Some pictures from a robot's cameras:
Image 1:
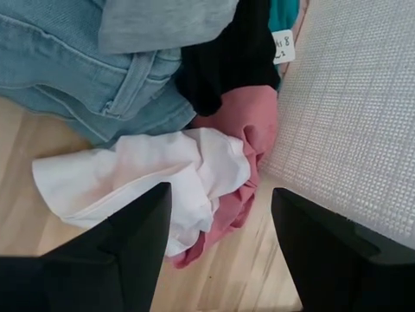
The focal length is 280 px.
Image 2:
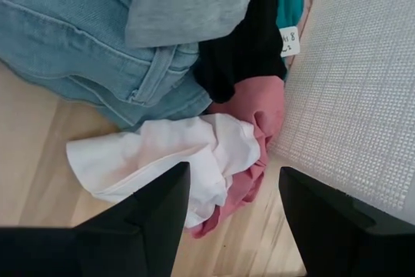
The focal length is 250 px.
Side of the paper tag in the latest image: right.
